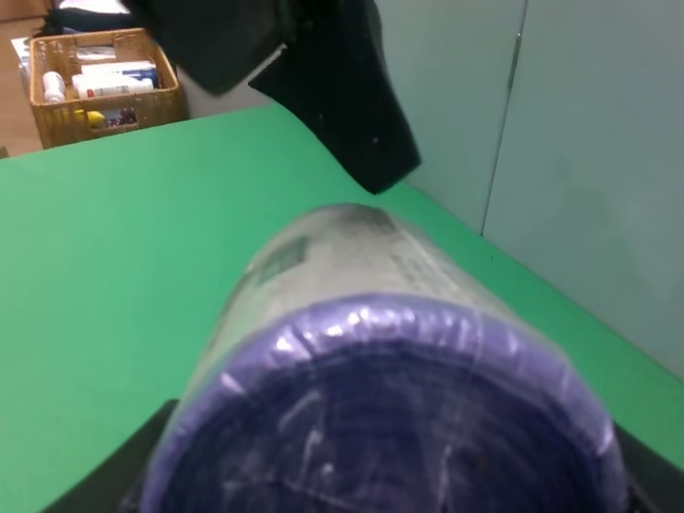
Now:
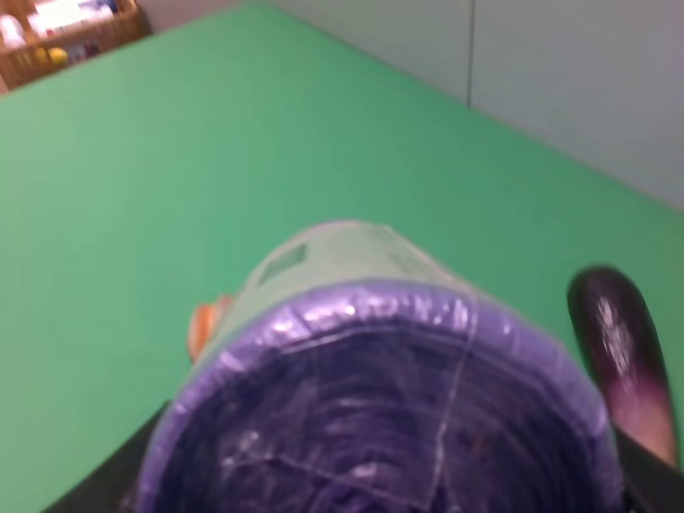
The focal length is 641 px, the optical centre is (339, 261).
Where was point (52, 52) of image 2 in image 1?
[90, 113]
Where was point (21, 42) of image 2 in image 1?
[61, 98]
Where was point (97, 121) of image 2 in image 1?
[127, 191]
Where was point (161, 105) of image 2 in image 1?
[191, 186]
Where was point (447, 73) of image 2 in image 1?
[465, 203]
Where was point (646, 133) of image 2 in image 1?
[647, 296]
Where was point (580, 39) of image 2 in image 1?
[596, 199]
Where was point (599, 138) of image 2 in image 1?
[602, 291]
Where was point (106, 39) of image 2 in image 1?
[144, 108]
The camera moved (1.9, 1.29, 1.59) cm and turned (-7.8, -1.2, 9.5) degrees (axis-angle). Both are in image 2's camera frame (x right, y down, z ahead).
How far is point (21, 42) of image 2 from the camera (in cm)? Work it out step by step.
Same point in image 1: (61, 98)
Lens distortion: small
Corrected for the turn = (61, 98) rotated by (7.8, 1.2, -9.5) degrees = (35, 53)
Shift in x = 35 - 21 = 14 px
Pixels from centre = 35 - 339 = -304 px
Depth = (focal length * move right - pixels from centre * move ahead) / shift = (641 * 1.9 - (-304) * 1.59) / 14 = (1217.9 - (-483.36)) / 14 = 1701.26 / 14 = 121.5 cm
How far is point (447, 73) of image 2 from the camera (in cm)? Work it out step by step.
Same point in image 1: (465, 203)
Lens distortion: small
Corrected for the turn = (465, 203) rotated by (7.8, 1.2, -9.5) degrees = (463, 91)
Shift in y = 91 - 73 = 18 px
Pixels from centre = 91 - 261 = -170 px
Depth = (focal length * move down - pixels from centre * move ahead) / shift = (641 * 1.29 - (-170) * 1.59) / 18 = (826.89 - (-270.3)) / 18 = 1097.19 / 18 = 61.0 cm
